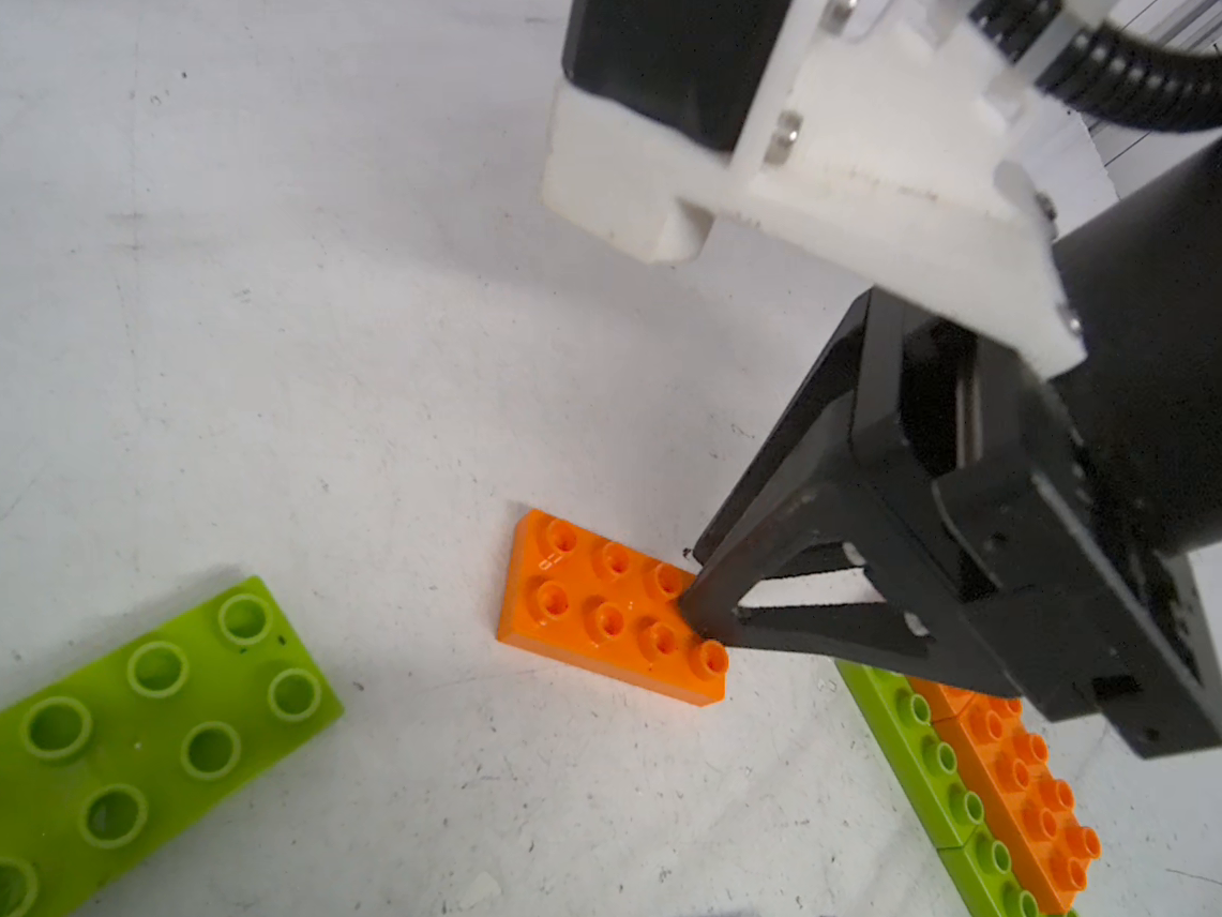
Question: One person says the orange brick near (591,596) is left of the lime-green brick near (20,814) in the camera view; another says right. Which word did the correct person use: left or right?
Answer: right

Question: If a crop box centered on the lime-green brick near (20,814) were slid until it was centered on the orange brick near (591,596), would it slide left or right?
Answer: right

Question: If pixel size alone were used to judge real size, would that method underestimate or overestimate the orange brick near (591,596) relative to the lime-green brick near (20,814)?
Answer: underestimate

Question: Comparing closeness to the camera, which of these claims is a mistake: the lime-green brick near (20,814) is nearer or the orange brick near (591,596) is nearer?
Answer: the orange brick is nearer

